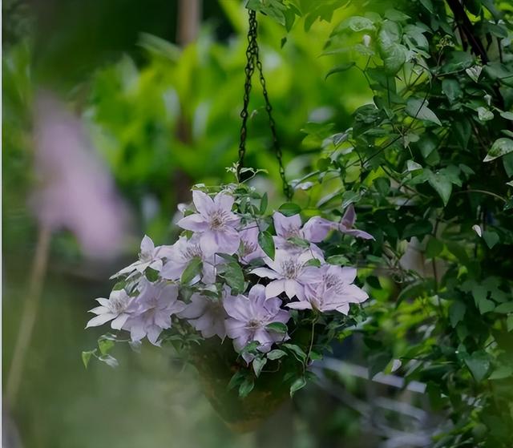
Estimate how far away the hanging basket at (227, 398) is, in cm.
515.4
